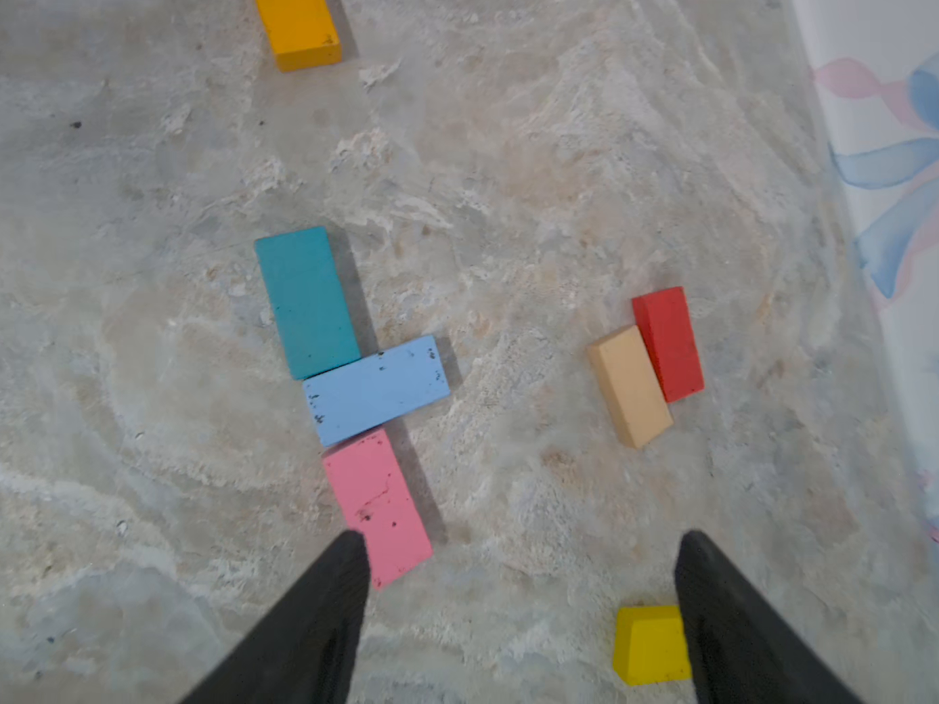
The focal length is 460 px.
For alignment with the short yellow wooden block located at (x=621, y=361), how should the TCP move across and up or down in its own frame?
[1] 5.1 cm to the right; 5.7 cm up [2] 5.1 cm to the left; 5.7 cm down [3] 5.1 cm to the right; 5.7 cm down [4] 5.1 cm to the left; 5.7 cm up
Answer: 3
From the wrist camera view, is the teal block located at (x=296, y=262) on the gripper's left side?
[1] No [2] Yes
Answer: 2
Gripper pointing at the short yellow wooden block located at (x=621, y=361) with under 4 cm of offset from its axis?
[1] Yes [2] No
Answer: 2
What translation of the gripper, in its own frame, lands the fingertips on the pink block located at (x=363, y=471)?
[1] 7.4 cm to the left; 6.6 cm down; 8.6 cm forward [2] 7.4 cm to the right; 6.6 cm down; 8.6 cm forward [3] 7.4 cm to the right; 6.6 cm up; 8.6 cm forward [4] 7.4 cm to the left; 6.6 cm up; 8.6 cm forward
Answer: 1
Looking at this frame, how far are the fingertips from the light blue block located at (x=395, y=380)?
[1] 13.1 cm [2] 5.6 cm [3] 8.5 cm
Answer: 1
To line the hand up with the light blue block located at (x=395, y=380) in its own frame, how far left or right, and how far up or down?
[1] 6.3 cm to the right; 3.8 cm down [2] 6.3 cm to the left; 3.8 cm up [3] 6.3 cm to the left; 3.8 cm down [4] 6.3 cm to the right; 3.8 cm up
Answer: 3
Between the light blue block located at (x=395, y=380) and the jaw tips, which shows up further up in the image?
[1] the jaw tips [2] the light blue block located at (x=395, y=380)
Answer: 2
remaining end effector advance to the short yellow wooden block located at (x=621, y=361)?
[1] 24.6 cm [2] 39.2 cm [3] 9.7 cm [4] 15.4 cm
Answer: 4
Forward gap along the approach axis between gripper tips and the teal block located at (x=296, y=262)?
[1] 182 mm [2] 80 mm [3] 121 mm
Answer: 3
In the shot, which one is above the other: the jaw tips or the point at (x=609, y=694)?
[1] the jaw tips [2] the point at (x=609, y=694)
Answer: 1
